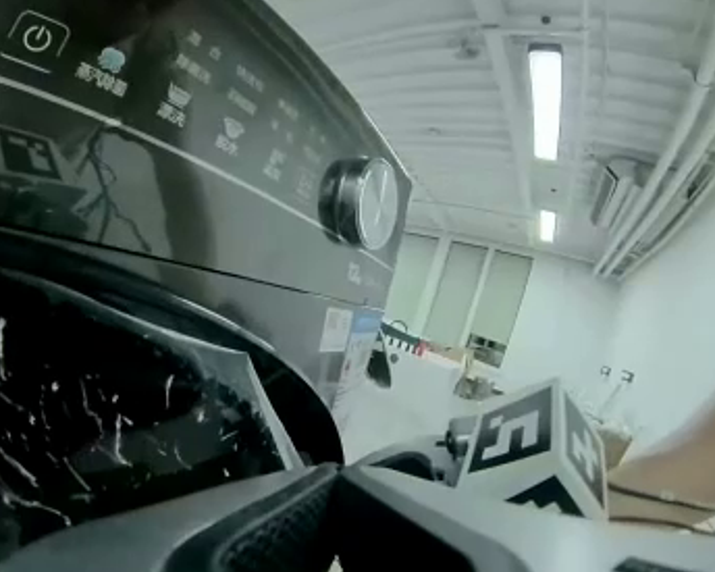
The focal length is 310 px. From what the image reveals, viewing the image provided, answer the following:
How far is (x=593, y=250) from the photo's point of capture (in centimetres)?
453.2

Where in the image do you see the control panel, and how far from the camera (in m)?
(140, 98), 0.090 m

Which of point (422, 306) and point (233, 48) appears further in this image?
point (422, 306)

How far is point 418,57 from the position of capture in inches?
87.87

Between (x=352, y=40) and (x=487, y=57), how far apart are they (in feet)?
3.452

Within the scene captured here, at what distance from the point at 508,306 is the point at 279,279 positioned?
560.3cm

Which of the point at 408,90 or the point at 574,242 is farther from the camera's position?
the point at 574,242

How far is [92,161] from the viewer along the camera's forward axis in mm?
83

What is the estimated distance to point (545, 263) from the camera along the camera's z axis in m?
4.956

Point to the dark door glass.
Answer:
(36, 410)

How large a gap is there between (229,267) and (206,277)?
0.50 inches

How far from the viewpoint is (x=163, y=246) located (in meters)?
0.112

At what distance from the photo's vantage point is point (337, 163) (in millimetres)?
196

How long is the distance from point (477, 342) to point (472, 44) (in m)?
4.521

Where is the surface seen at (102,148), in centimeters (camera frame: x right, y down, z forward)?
(-8.5, -4.9, 8.5)

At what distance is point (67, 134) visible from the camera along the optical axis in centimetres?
7.3

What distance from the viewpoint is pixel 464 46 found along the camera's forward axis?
1.630 meters

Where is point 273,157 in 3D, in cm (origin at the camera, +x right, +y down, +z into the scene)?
(-4.1, -6.5, 14.9)

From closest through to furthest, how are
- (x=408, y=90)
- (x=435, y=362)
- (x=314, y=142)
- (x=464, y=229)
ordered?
(x=314, y=142) → (x=408, y=90) → (x=435, y=362) → (x=464, y=229)
